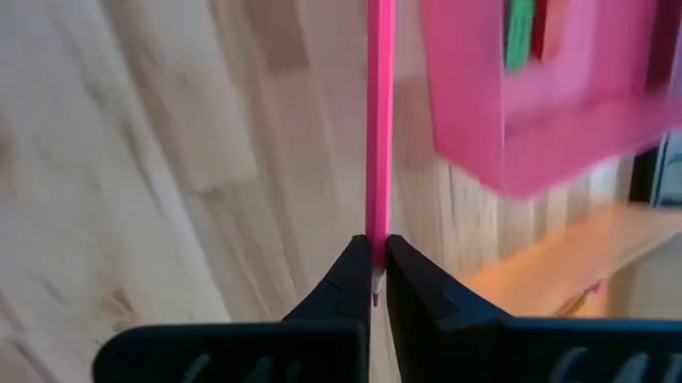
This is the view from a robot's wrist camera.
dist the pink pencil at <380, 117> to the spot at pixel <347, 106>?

11.8 centimetres

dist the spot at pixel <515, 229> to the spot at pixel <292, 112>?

22.6 centimetres

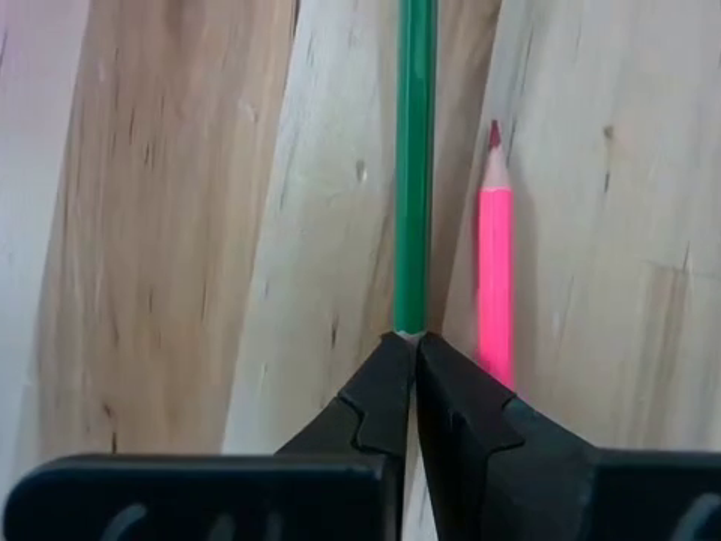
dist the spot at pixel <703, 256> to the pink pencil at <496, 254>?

5.2 centimetres

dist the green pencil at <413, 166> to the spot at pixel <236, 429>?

6.9 centimetres

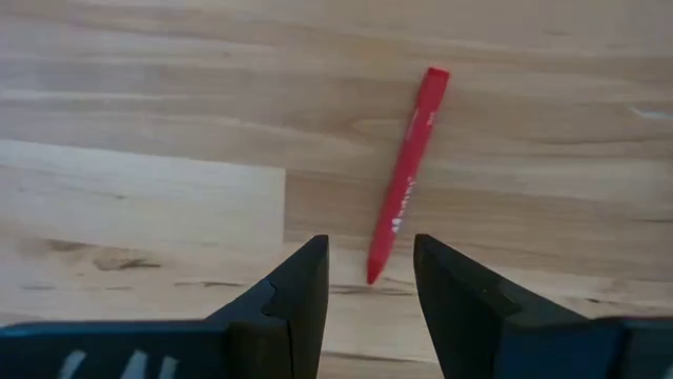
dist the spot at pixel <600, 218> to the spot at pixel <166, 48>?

17.3 centimetres

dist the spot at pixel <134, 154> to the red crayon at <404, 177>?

10.6 centimetres

